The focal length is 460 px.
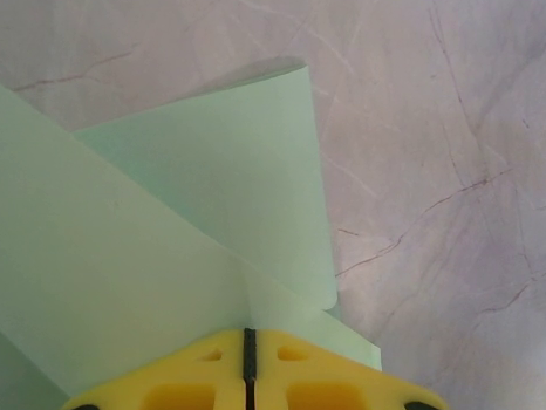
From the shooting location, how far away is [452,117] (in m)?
0.117

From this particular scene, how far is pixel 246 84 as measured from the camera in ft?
0.262

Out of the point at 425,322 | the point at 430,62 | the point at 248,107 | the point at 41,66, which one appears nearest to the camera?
the point at 41,66

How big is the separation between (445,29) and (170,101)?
70 mm

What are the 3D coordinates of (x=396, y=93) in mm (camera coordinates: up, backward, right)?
(25, -103, 27)

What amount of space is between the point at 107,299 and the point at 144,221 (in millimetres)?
14

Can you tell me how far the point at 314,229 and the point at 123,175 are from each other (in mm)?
44

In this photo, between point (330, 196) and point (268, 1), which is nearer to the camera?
point (268, 1)

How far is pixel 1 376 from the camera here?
0.068 meters

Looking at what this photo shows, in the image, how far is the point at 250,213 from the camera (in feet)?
0.285

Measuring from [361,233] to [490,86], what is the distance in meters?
0.055

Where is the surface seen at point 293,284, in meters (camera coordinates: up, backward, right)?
(-0.017, -0.099, 0.004)

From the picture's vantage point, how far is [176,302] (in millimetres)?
82

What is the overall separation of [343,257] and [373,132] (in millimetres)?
29

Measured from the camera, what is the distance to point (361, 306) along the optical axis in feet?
0.377

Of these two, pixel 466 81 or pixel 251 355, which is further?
pixel 466 81

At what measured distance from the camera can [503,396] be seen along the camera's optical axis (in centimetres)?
17.8

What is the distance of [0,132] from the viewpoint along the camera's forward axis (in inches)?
2.33

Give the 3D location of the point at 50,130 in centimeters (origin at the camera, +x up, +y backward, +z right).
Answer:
(1.0, -6.3, -3.1)

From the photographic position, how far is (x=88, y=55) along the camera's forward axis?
0.208 ft

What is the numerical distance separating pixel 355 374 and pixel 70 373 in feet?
0.150

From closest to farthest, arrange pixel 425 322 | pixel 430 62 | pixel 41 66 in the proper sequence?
pixel 41 66 < pixel 430 62 < pixel 425 322

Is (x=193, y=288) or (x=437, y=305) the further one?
(x=437, y=305)
